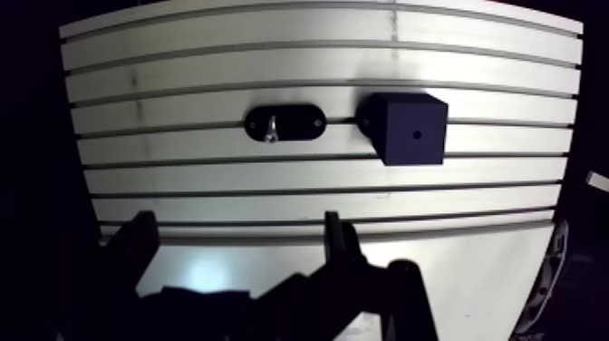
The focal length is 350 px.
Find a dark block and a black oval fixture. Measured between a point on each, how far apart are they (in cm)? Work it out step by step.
Dark block: pixel (402, 119), depth ≈ 37.3 cm
Black oval fixture: pixel (286, 122), depth ≈ 43.1 cm
Offset across the image ≈ 13.1 cm
Depth offset = 43.1 - 37.3 = 5.8 cm
Distance = sqrt(offset across the image^2 + depth offset^2) = sqrt(13.1^2 + 5.8^2) = 14.3 cm
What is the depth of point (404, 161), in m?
0.39
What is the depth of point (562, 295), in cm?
188.6
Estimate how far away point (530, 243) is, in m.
0.51
